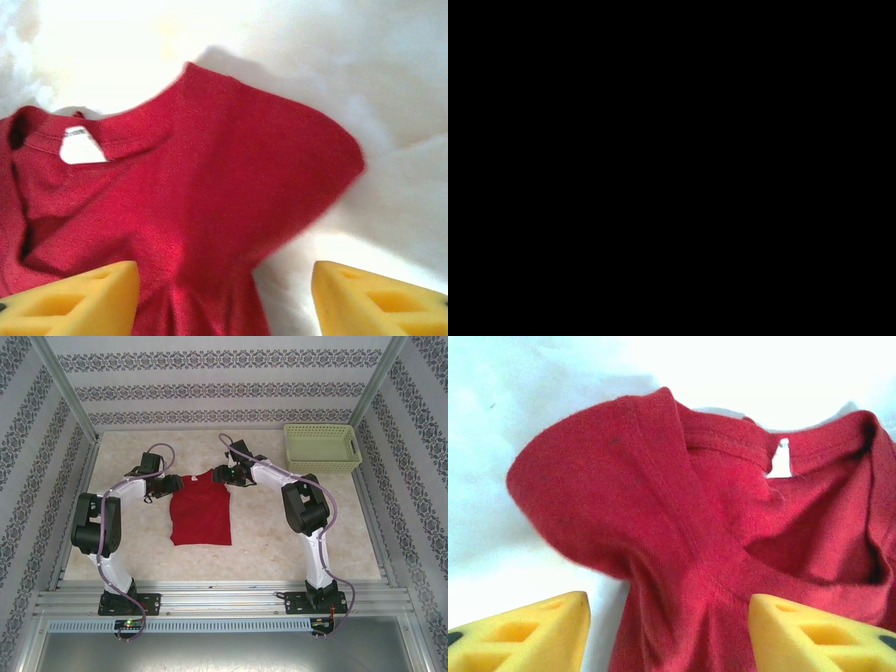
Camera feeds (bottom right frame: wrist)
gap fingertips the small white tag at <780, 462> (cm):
11.8
